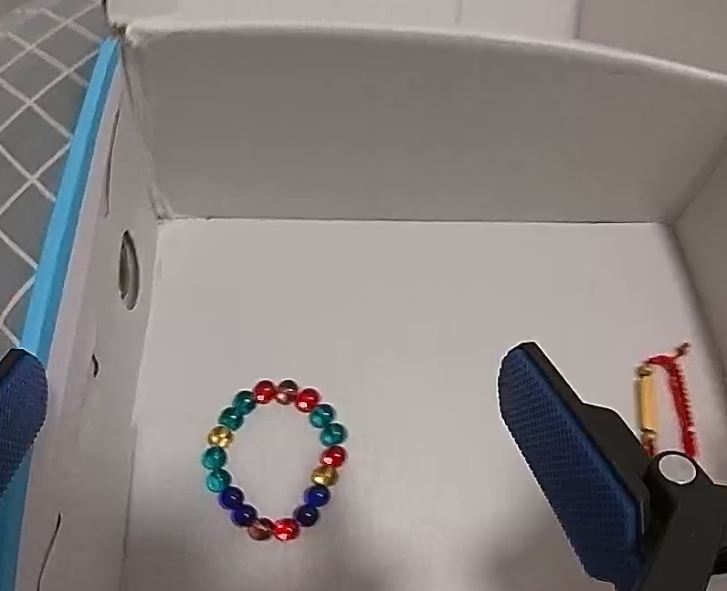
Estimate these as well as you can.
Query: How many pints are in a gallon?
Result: There are eight pints in a gallon.
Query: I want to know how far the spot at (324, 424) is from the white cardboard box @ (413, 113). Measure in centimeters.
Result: 14.0
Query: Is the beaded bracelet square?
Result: No, it's a rounded loop.
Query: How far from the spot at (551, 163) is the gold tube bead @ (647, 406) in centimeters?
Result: 13.7
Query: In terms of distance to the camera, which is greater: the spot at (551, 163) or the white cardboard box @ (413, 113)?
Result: spot at (551, 163)
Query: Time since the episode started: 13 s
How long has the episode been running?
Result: 13 seconds.
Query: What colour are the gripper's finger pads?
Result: The gripper's finger pads are dark blue.
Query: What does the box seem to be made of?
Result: The box seems to be made of cardboard.
